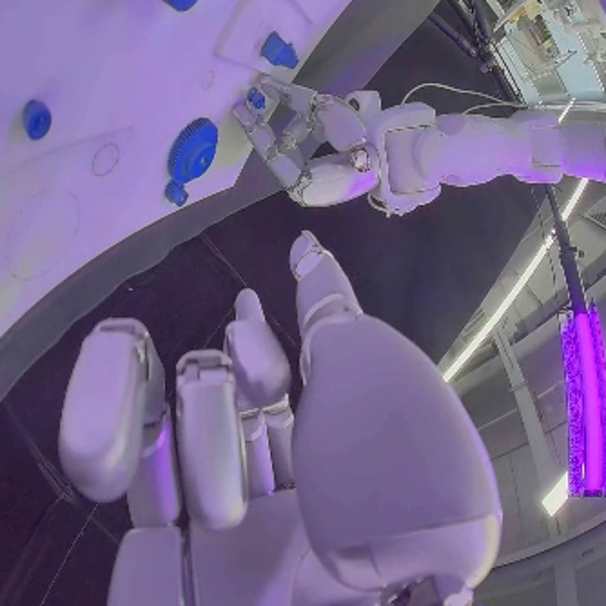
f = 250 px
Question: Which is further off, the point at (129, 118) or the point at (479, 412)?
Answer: The point at (479, 412).

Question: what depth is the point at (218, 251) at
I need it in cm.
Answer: Around 93.1 cm.

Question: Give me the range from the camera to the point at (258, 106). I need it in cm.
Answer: Around 23.5 cm.

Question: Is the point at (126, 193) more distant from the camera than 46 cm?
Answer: No.

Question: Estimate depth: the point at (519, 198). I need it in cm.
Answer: Around 87.3 cm.

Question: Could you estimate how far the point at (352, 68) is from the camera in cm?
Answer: Around 44.0 cm.

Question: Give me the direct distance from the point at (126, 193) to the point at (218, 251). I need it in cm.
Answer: Around 76.5 cm.

